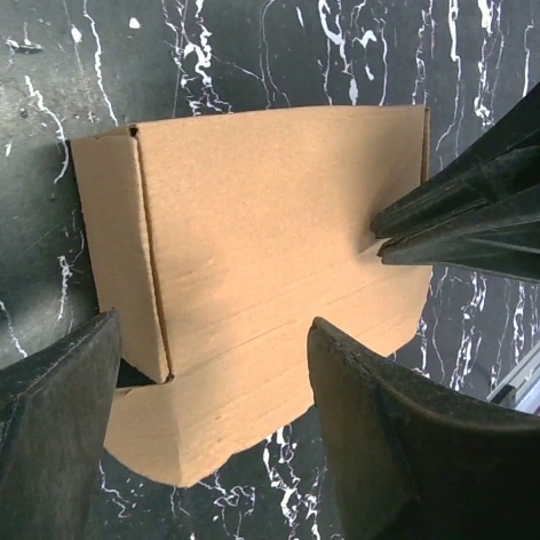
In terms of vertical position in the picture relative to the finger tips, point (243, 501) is further down.
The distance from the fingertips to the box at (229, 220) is 0.04 metres.
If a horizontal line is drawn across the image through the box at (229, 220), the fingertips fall below it.
